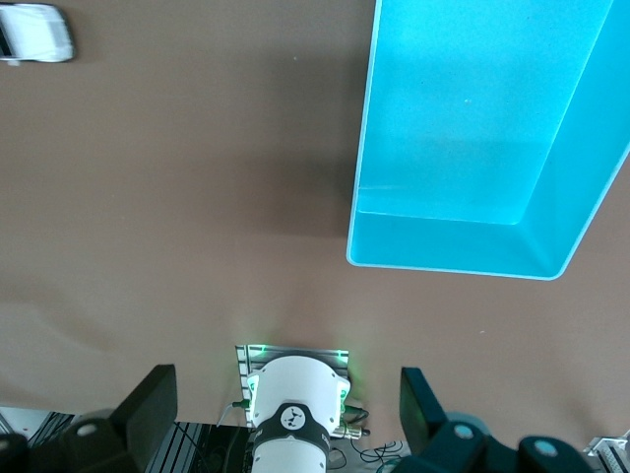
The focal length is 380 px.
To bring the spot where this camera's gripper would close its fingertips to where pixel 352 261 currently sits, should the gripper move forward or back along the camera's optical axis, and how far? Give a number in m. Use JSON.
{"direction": "forward", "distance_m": 0.253}

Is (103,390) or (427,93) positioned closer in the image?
(427,93)

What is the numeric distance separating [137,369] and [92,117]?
48.0 centimetres

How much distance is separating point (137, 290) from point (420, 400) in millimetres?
576

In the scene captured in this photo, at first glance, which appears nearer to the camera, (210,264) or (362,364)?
(210,264)

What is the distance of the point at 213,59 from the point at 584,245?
52.2 cm

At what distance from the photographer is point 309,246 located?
534 mm

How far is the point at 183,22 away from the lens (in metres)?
0.39

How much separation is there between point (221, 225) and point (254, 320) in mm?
186

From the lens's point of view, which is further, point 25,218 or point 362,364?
point 362,364

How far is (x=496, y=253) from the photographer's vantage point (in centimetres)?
44.4

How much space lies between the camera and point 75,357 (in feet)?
2.32

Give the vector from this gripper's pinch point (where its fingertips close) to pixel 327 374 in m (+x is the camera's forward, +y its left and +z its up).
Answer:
(0.497, -0.028, -0.178)

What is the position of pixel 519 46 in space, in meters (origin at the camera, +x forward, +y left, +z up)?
(0.382, -0.204, 0.194)

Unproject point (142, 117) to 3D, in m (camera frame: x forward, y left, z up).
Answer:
(0.445, 0.206, 0.141)

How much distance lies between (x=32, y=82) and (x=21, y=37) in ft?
0.17

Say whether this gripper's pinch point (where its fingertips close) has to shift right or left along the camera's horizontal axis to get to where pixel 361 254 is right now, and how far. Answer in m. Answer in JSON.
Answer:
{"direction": "right", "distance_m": 0.060}

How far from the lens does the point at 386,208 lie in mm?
492

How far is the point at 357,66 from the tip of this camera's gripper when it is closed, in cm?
34.3

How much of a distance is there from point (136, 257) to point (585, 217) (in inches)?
22.46

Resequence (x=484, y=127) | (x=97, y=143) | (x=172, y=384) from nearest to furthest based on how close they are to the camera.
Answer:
(x=172, y=384) < (x=484, y=127) < (x=97, y=143)

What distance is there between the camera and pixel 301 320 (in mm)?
618

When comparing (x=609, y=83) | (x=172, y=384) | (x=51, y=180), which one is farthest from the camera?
(x=51, y=180)

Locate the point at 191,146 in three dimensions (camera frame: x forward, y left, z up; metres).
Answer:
(0.461, 0.153, 0.111)

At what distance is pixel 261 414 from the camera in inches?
24.03

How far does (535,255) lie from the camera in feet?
1.45

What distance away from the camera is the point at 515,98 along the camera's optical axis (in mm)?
409
